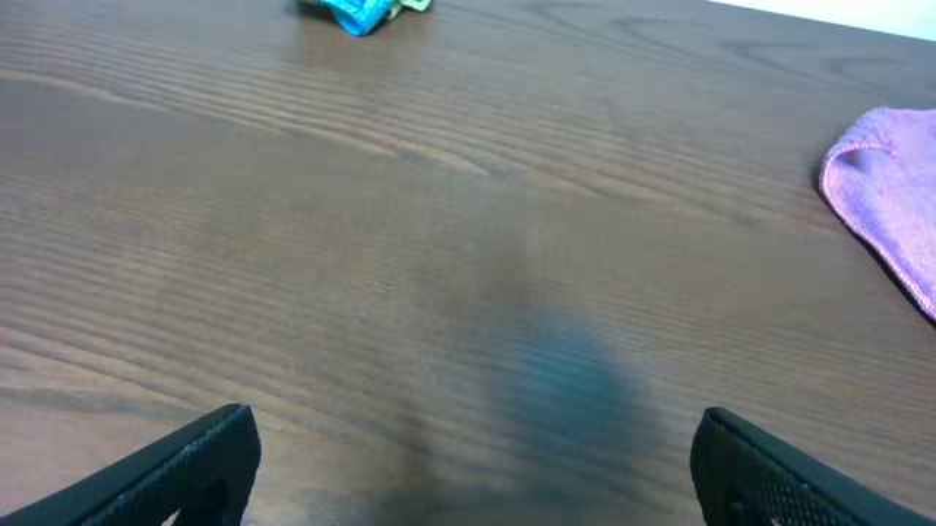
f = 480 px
Operator: Which way does the blue cloth at <359, 22> have to go in the picture to reach the lilac cloth at <879, 168>? Up or down?
Robot: down
Operator: To get to the blue cloth at <359, 22>, must the lilac cloth at <879, 168> move right or left in the picture?
Robot: left
